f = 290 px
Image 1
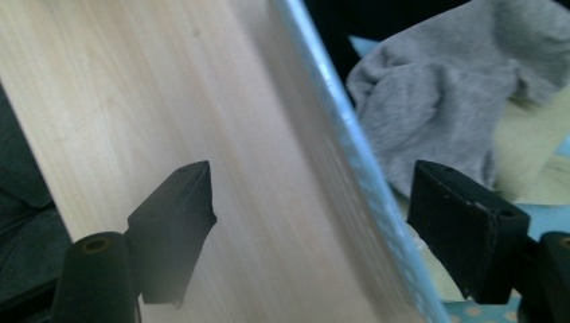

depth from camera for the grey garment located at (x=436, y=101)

17.7 cm

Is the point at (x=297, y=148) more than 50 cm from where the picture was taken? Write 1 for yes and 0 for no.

0

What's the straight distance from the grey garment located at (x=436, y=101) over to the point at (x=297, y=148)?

9.5 cm

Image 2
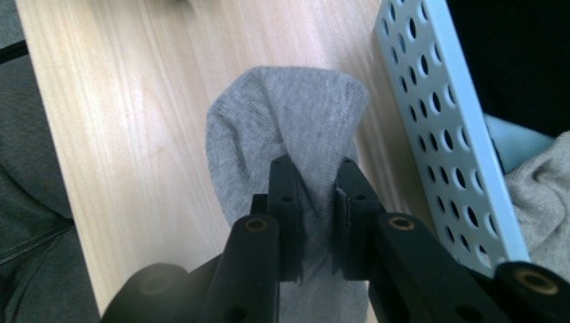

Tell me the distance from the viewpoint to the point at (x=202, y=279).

6.3 cm

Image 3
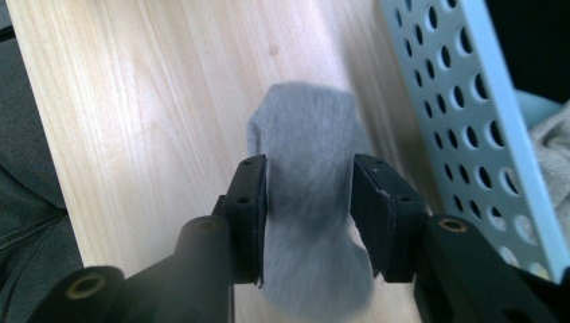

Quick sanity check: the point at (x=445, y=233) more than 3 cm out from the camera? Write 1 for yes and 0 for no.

1

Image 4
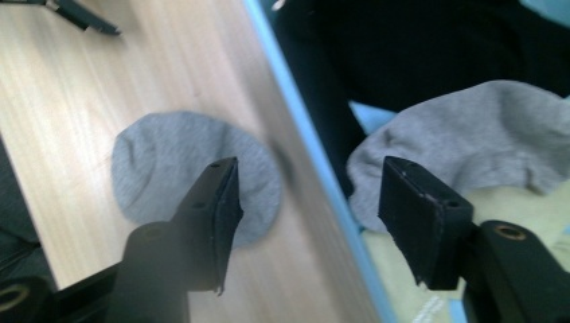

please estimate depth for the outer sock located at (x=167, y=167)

20.0 cm

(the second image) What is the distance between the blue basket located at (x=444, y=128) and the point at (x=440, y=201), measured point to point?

4.9 cm

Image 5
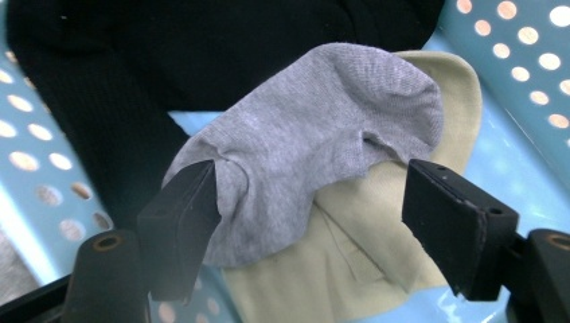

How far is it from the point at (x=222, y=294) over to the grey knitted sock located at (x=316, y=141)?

9.2 cm

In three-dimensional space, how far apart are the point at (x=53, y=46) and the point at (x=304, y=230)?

14.9 cm

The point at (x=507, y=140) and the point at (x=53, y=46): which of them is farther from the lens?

The point at (x=507, y=140)

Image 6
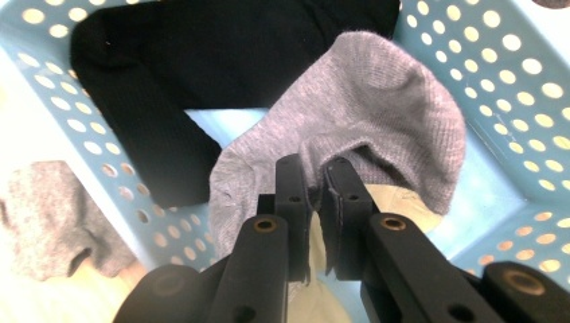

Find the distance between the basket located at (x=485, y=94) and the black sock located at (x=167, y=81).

21.0 cm

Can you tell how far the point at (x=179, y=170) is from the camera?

19.2 cm

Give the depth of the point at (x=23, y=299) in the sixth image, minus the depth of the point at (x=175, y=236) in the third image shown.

5.4 cm

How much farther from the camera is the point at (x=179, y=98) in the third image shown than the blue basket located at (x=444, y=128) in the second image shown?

6.2 cm

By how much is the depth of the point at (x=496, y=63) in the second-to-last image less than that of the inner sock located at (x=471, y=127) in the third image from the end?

3.9 cm

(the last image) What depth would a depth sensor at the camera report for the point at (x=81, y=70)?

18.0 cm

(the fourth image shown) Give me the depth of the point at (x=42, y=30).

22.5 cm

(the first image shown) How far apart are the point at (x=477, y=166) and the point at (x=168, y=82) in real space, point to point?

22.1 cm

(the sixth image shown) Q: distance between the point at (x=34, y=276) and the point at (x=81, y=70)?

16.8 cm

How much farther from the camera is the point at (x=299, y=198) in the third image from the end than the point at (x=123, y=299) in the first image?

16.2 cm

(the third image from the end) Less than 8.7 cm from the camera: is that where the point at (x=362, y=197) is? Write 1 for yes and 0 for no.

0

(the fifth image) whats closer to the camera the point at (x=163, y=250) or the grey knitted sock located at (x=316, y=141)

The point at (x=163, y=250)

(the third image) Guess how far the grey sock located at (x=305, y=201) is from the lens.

12.7 cm

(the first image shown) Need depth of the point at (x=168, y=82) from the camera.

21.9 cm

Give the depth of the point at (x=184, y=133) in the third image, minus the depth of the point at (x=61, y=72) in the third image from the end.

-5.0 cm

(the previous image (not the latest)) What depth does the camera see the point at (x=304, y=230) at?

14.6 cm

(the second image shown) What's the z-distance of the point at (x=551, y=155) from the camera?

12.8 cm

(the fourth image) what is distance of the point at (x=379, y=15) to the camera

20.3 cm

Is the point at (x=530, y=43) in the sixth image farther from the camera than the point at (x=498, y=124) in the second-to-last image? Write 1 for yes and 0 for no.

0

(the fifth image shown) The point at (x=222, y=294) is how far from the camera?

15.1 cm

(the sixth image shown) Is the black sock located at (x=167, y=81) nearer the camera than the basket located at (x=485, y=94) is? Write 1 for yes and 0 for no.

0

